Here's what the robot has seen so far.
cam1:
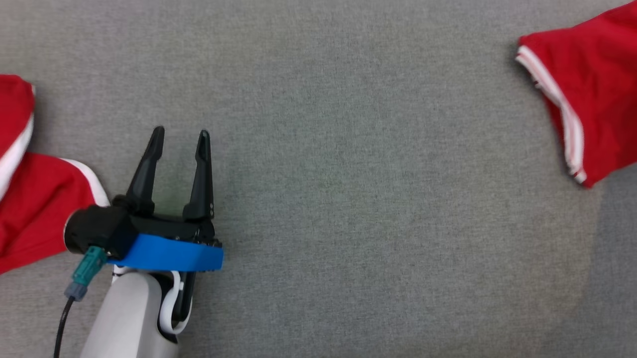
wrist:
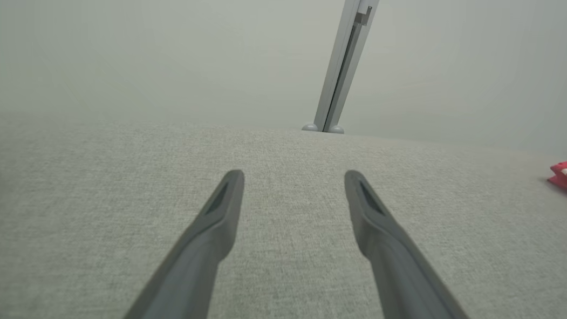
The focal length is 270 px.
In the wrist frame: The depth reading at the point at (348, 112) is 62.7 cm.
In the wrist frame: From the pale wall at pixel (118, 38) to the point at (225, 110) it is 22.1 cm.
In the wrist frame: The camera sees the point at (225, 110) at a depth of 57.5 cm.
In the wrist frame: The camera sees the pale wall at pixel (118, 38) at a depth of 47.6 cm.
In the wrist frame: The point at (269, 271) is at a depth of 14.0 cm.
